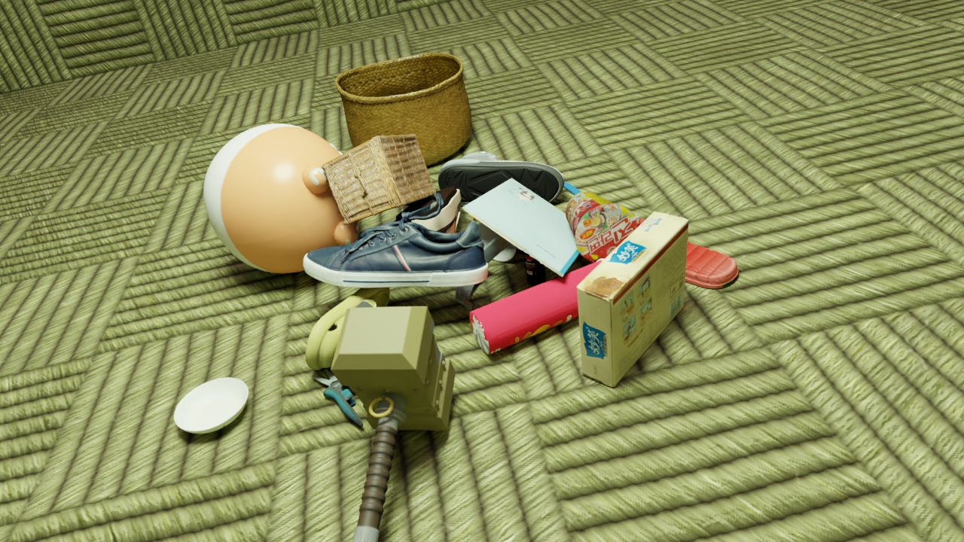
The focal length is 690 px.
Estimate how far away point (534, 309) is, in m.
0.988
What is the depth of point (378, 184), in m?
1.103
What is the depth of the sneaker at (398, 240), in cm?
105.6
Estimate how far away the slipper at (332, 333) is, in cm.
104.8
